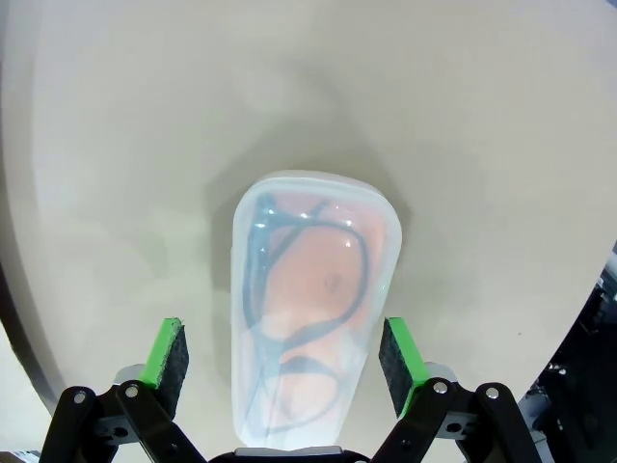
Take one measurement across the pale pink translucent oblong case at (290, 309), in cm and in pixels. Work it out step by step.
Actual span ≈ 6.8 cm
Endpoints: (231, 306), (380, 315)
Span in pixels = √((380 − 231)² + (315 − 306)²) = 149 px
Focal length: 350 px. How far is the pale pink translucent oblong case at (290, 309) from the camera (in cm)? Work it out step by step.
Depth = focal length × actual span ÷ span in pixels = 350 × 6.8 ÷ 149 = 16.0 cm
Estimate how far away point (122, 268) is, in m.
0.163
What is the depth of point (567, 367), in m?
1.007
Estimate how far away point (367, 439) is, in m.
0.218
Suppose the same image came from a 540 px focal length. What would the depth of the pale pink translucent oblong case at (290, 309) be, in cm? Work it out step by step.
Depth = focal length × actual span ÷ span in pixels = 540 × 6.8 ÷ 149 = 24.6 cm
